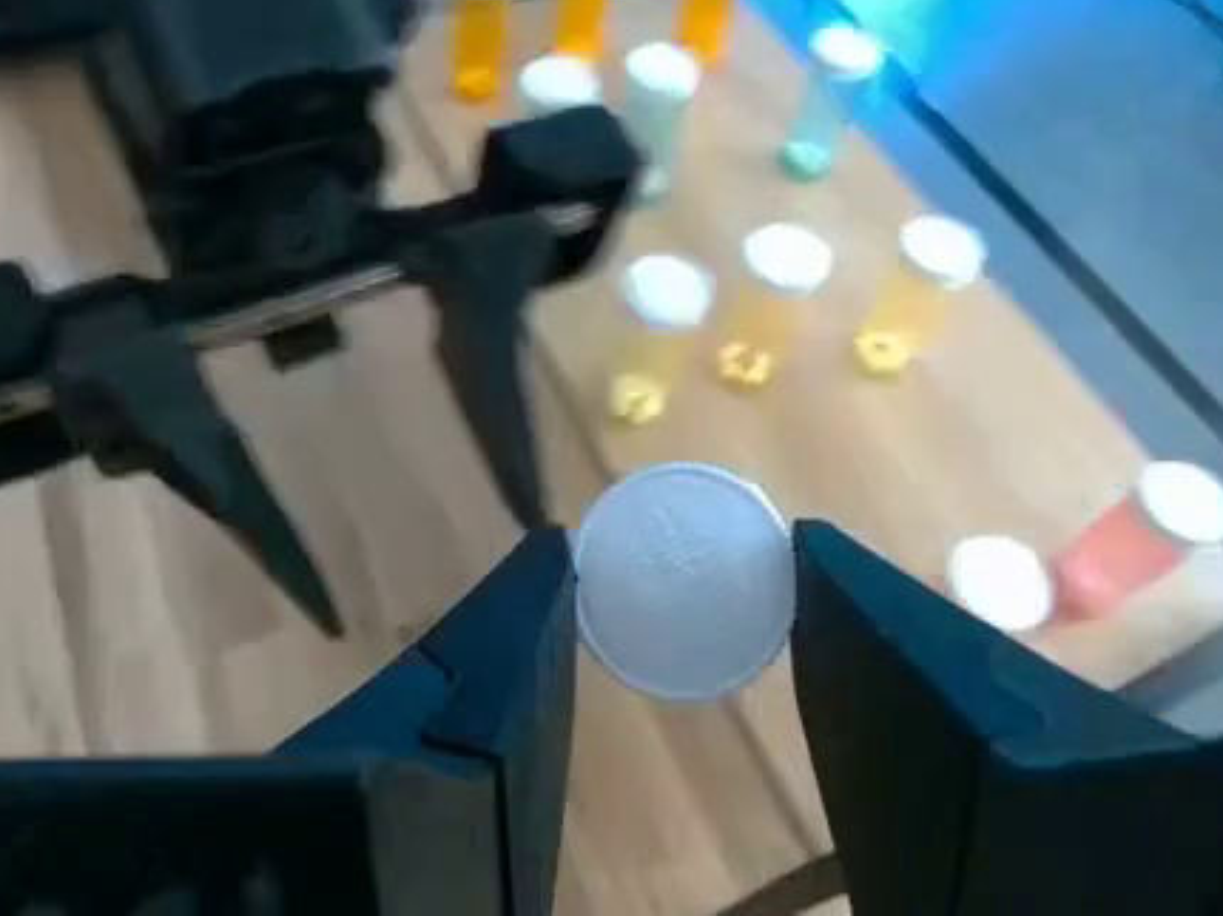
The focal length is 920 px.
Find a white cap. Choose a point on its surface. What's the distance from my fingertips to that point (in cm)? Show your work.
Where the fingertips would meet: at (687, 561), depth ≈ 10.9 cm
White cap: at (675, 576), depth ≈ 10.2 cm
Forward = object depth − fingertip depth = 10.2 − 10.9 = -0.7 cm
Right of the fingertips ≈ -0.2 cm
Down from the fingertips ≈ 0.0 cm
Straight-line distance = √(forward² + right² + down²) = √((-0.7)² + (-0.2)² + 0.0²) = 0.7 cm
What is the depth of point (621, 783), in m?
0.40
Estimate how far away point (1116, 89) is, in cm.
236.4
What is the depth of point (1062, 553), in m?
0.31
